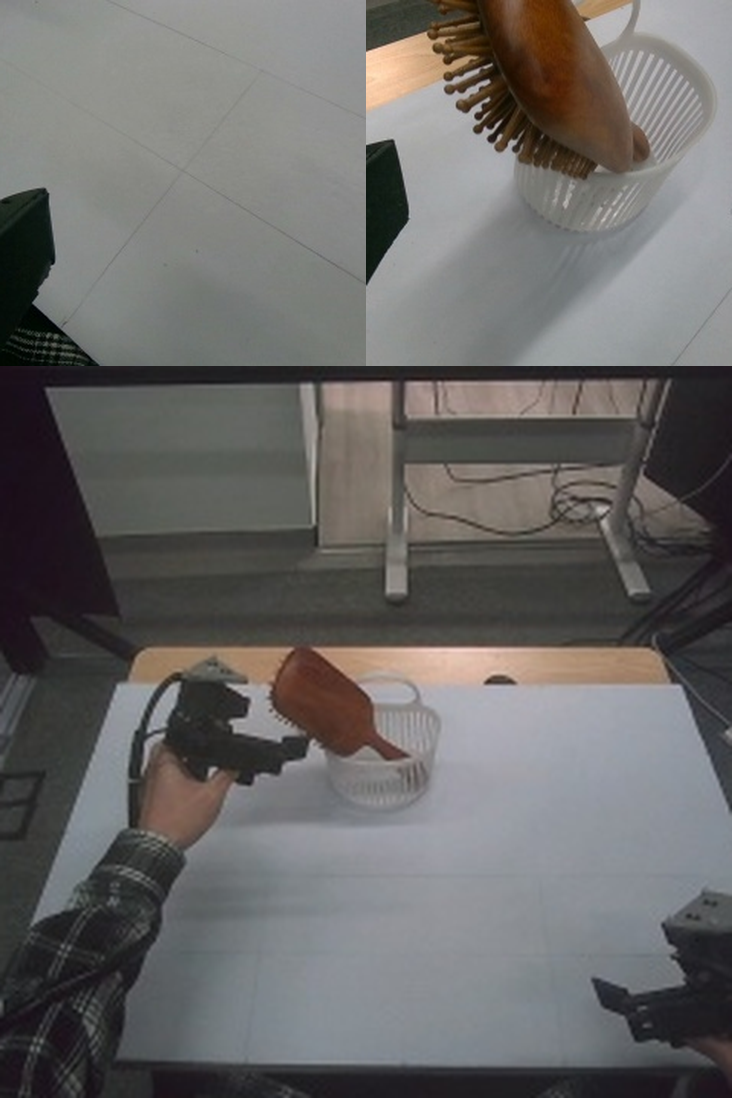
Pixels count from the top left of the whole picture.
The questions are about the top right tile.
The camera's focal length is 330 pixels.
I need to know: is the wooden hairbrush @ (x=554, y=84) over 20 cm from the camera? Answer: no
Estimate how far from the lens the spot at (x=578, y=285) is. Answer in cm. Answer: Looks like 22.9 cm.
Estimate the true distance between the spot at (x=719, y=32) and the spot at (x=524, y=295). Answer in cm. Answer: 42.3 cm
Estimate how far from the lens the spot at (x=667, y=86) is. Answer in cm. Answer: Depth: 25.1 cm.
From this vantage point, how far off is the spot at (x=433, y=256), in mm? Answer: Somewhere near 225 mm.
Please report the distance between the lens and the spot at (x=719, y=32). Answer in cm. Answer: It's 43.4 cm away.
